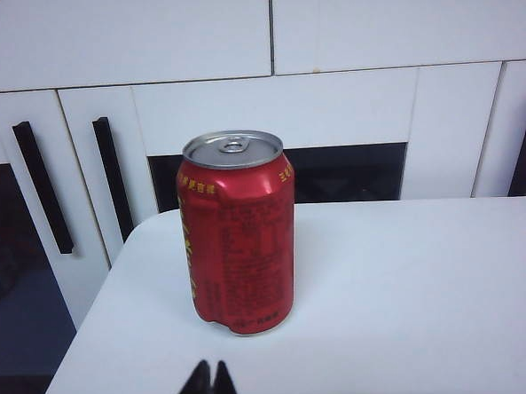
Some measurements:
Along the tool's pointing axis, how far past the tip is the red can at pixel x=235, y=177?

10.9cm along the approach axis.

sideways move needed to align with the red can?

Just about 0.1cm to the right.

